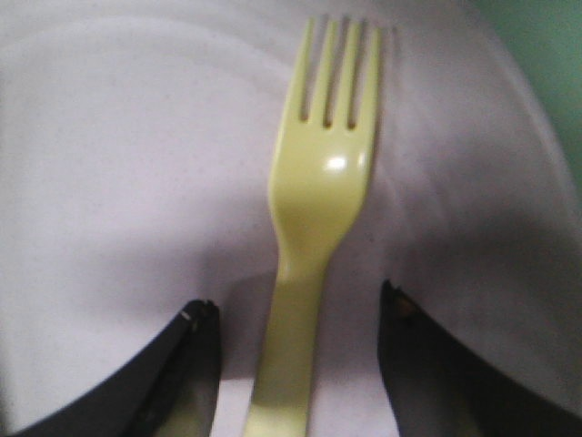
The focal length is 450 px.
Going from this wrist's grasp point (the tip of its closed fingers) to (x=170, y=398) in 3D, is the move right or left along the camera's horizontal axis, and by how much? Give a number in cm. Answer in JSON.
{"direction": "left", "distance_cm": 2.4}

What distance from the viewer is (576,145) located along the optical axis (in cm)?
11.4

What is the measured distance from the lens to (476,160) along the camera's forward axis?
116 millimetres

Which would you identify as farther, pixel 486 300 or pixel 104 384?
pixel 486 300

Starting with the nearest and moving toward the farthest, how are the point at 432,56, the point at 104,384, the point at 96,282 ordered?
the point at 104,384, the point at 432,56, the point at 96,282

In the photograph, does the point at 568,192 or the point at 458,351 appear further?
the point at 568,192

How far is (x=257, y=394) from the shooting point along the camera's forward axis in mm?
127

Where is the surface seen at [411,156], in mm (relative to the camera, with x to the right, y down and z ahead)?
(33, -14, 119)

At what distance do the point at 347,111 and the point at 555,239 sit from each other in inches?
2.47

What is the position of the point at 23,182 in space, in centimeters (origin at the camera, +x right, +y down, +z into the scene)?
(-7.7, -0.7, 13.1)

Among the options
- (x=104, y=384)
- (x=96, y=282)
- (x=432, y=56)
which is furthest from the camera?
(x=96, y=282)

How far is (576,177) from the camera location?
0.380 feet

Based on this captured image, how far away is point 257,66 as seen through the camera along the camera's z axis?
4.67 inches

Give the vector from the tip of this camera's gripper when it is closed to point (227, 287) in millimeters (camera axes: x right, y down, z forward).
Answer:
(-21, -9, 14)

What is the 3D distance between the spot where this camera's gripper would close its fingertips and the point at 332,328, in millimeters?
16

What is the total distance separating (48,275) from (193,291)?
0.04m

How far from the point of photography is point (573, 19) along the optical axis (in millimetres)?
109

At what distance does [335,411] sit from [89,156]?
0.10m

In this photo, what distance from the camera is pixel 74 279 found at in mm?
135

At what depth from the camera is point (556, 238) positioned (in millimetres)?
116

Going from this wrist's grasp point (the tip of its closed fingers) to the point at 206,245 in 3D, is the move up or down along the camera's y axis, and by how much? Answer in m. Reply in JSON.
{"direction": "up", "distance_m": 0.021}

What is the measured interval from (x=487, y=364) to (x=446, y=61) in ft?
0.24

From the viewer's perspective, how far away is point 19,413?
0.476ft

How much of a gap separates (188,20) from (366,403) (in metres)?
0.12

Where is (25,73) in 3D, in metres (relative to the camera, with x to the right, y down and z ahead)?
(-0.073, -0.037, 0.125)

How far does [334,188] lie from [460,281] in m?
0.04
